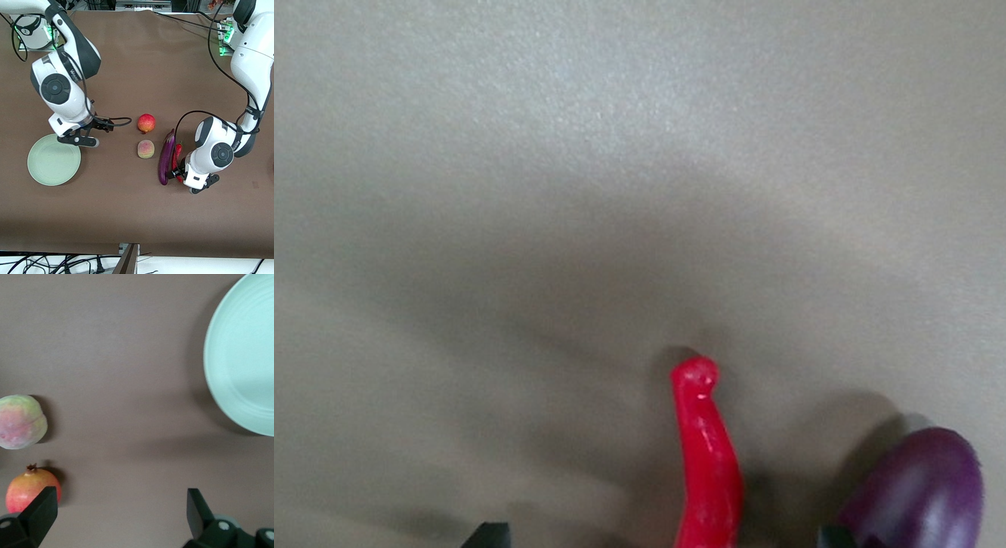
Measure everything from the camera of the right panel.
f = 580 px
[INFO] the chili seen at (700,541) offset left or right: 0.010 metres to the right
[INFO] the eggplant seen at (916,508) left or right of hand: right
